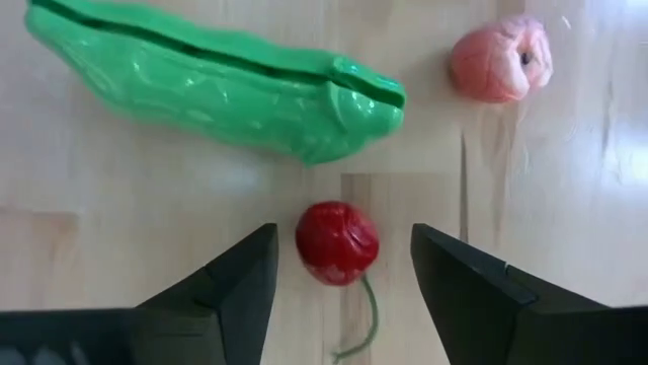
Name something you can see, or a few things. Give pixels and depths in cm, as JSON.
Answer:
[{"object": "green pod", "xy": [218, 86], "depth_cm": 8.3}]

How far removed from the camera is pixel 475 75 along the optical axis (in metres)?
0.10

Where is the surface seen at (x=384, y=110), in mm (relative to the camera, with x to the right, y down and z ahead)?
(16, -19, 87)

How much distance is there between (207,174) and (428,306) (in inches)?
3.21

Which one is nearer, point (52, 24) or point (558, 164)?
point (52, 24)

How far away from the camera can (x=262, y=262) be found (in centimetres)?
8.1

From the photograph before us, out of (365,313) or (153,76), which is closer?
(153,76)

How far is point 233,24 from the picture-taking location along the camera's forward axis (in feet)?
0.36

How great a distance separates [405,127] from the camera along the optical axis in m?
0.12

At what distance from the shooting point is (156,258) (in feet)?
0.37

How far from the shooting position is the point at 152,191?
11.1 cm

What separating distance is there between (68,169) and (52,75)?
0.03m

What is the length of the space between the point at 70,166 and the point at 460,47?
13.3cm

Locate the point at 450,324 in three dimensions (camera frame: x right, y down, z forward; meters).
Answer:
(0.032, 0.036, 0.083)

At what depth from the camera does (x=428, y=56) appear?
4.56 inches

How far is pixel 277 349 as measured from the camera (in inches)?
4.60

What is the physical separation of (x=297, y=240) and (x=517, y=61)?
0.279ft

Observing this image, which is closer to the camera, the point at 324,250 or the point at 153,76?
the point at 153,76
